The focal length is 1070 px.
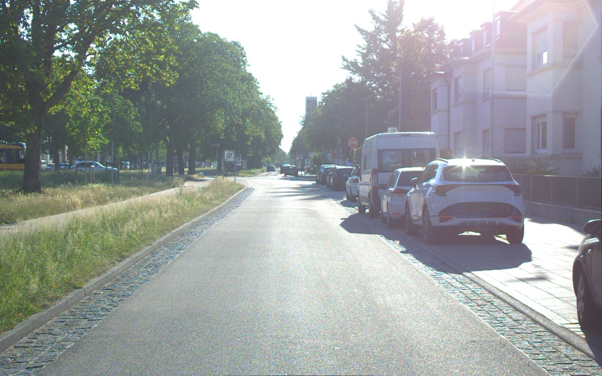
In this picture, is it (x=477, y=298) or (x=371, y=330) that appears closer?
(x=371, y=330)

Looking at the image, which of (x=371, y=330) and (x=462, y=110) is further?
(x=462, y=110)

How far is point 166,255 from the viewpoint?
18.2 meters

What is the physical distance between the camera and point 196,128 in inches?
2960

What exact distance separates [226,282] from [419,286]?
98.1 inches

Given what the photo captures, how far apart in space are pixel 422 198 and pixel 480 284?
7.83 meters

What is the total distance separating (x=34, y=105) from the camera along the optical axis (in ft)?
113

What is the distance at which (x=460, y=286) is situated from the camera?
45.8 feet

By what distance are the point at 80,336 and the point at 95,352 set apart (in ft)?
3.06

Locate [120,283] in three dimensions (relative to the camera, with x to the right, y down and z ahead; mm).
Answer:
(-2355, 1305, 14173)

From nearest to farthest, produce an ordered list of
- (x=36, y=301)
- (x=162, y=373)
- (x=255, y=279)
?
(x=162, y=373) → (x=36, y=301) → (x=255, y=279)

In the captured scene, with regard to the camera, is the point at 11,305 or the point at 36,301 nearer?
the point at 11,305

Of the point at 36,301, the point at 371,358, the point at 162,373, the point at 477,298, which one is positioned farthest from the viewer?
the point at 477,298

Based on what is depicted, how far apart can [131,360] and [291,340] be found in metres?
1.47

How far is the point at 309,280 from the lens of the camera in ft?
46.3

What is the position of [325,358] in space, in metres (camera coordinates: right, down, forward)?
(0.21, 1.38, 8.54)

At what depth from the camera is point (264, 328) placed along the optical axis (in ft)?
32.7

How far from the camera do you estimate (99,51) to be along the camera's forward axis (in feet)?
116

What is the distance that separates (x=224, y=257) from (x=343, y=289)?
4.48 m

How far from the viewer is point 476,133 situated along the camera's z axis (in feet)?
187

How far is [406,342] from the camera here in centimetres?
943

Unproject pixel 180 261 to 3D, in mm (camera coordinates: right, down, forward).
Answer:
(-1852, 1206, 16771)

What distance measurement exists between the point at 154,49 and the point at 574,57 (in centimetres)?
1418
